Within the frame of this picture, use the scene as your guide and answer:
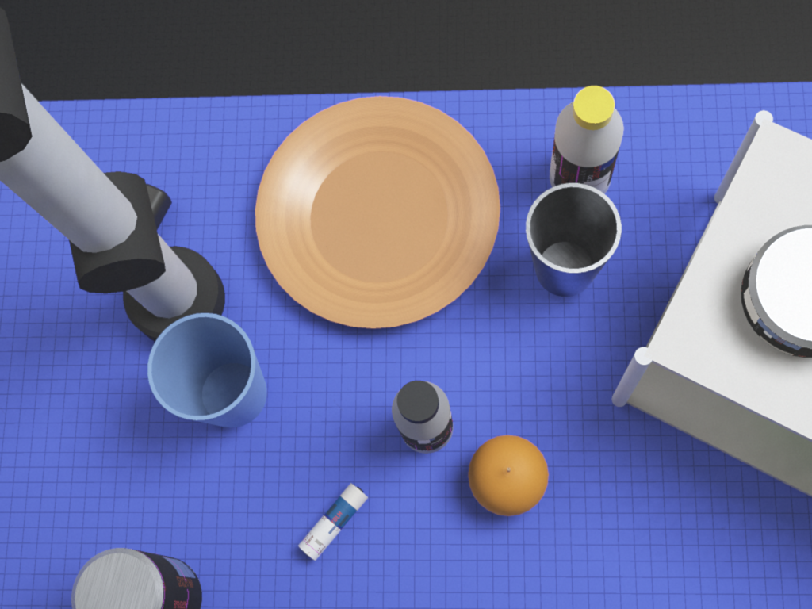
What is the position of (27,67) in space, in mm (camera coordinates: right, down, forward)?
(-596, -374, 1826)

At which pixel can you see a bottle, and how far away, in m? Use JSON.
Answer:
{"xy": [423, 416], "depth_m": 0.834}

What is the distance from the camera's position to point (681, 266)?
0.971 metres

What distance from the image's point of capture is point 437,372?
96.3 centimetres

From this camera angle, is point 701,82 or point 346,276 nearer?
point 346,276

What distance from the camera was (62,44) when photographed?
183.2cm

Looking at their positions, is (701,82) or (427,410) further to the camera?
(701,82)

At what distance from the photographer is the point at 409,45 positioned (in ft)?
5.863

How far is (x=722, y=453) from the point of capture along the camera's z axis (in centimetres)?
92.8

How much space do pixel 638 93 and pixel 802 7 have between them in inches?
34.66

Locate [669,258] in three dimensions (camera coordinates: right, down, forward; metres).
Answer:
(0.221, -0.038, 0.974)

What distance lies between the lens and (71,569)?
0.942 metres

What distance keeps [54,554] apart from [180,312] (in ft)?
0.730

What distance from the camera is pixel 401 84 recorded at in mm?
1771

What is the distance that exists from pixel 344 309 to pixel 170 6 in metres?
1.042

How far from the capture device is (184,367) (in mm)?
926

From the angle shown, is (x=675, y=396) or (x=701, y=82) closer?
(x=675, y=396)

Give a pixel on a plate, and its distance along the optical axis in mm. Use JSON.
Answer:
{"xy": [377, 212], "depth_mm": 1000}

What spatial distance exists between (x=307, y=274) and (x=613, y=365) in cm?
26.6
